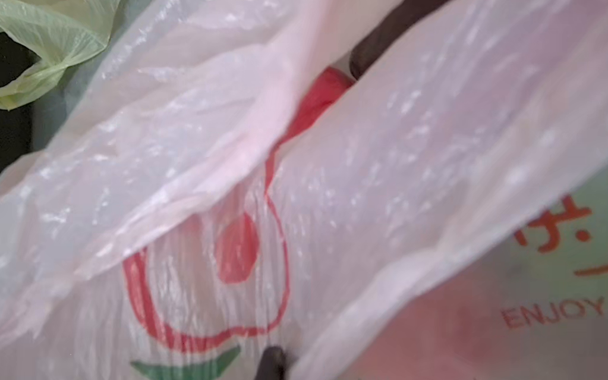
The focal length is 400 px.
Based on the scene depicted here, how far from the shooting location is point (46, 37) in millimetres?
339

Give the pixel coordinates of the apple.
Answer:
(320, 96)

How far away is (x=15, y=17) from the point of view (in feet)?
1.001

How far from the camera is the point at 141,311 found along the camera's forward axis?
10.4 centimetres

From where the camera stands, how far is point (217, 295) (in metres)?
0.104

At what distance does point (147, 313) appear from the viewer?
0.104 metres

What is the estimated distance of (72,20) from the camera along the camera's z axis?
1.090 feet

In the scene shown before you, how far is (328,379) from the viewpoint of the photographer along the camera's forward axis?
3.46 inches
